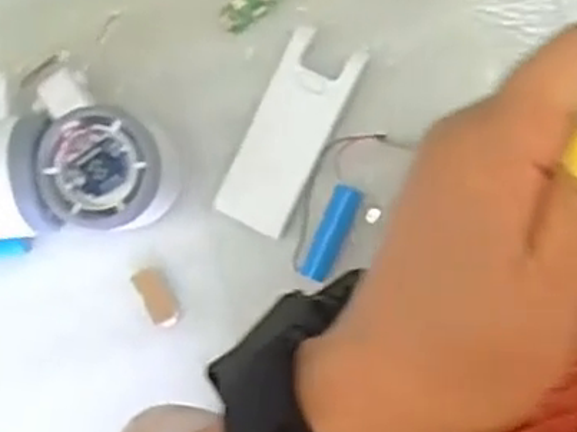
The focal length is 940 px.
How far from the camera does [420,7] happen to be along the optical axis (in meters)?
0.468

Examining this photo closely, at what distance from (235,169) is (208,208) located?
2.4 centimetres

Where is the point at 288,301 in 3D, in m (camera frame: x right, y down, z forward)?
(0.000, 0.028, 0.307)

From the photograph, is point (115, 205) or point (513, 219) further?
point (115, 205)

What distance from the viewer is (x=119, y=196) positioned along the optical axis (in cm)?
44.5

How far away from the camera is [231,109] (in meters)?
0.481

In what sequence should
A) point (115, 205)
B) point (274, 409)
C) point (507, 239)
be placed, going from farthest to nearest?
point (115, 205) → point (274, 409) → point (507, 239)

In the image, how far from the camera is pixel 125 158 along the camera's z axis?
1.463 feet

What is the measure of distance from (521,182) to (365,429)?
2.91 inches

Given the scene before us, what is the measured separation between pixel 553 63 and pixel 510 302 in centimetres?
6.0

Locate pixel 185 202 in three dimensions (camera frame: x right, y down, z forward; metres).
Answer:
(-0.053, -0.007, 0.483)

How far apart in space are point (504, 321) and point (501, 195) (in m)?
0.030

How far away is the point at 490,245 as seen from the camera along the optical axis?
22.2 cm

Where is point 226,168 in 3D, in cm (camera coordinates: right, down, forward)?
(-3.1, -2.4, 48.0)

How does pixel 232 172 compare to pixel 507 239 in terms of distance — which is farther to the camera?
pixel 232 172

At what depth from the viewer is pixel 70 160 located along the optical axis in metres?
0.450

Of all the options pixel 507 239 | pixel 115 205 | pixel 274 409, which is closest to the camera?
pixel 507 239

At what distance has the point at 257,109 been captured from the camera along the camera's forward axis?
0.478 m

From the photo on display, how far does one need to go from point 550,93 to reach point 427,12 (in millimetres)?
251

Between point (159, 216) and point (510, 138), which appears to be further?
point (159, 216)

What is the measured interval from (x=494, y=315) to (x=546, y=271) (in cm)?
1.6

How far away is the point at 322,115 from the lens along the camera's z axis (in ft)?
1.518

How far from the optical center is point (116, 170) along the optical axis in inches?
17.58
